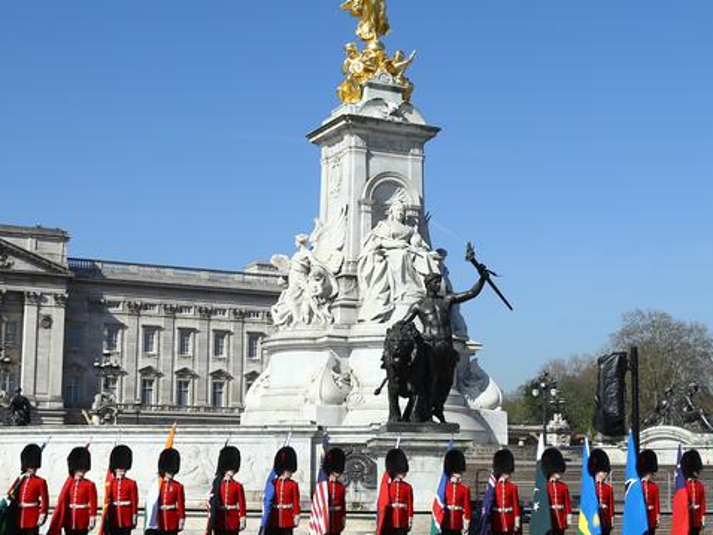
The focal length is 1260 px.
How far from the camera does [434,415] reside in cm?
2240

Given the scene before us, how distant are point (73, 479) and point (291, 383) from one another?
74.4 ft

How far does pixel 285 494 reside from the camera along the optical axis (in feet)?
53.7

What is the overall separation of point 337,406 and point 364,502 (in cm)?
1297

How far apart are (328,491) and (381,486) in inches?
27.2

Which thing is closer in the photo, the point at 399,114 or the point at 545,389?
the point at 399,114

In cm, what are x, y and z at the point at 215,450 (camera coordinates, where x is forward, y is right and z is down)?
(2697, -303, 394)

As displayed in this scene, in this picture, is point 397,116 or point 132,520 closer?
point 132,520

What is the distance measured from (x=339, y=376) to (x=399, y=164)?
324 inches

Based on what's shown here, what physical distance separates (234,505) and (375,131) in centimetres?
2694

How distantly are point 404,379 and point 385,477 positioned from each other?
230 inches

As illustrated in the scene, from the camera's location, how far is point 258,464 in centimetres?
2651

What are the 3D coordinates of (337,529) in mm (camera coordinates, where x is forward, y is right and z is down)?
(16048, -239, 3362)

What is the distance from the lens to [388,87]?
4325 cm

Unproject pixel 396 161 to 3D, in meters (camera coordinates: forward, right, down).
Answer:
(42.26, 1.33, -3.55)

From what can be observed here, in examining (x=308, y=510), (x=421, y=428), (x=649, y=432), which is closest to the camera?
(x=421, y=428)

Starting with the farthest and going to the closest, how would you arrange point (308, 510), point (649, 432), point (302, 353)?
point (649, 432) → point (302, 353) → point (308, 510)

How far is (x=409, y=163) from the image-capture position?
4250cm

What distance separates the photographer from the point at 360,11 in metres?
44.6

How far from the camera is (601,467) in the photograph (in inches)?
670

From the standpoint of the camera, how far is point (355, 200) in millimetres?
41183

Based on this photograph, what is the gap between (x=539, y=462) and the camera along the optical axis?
16.8 m

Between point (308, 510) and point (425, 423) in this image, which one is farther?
point (308, 510)
